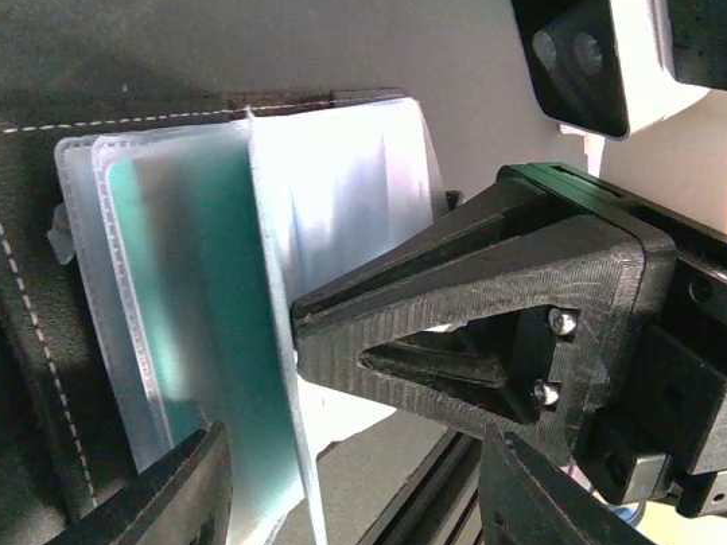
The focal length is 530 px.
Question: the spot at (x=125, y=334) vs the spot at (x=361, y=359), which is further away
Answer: spot at (x=361, y=359)

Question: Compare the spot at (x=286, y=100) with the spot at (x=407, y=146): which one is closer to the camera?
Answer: spot at (x=286, y=100)

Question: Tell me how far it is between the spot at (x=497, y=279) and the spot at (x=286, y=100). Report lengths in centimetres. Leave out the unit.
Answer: 7.6

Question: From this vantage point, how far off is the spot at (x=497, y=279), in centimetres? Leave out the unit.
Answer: 11.2

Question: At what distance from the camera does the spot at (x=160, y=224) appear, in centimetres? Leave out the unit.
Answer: 10.0

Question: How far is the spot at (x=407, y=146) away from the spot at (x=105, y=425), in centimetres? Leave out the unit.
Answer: 13.0

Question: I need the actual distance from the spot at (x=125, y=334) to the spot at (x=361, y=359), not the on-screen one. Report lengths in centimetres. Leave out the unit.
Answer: 5.4

